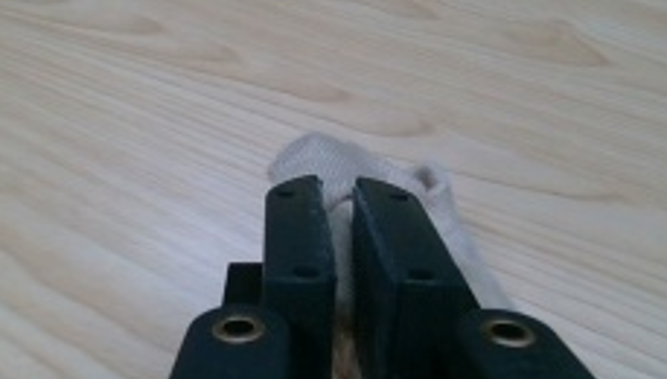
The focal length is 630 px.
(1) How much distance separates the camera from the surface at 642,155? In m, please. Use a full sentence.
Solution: The surface at 642,155 sits 0.223 meters from the camera.
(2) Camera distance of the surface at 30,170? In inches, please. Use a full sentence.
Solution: The surface at 30,170 sits 8.2 inches from the camera.
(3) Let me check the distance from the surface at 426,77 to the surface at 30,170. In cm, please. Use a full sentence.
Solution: The Euclidean distance from the surface at 426,77 to the surface at 30,170 measures 14.6 centimeters.
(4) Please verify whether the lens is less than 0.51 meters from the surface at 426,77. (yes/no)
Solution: yes
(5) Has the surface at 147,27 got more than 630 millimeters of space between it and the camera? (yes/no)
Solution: no
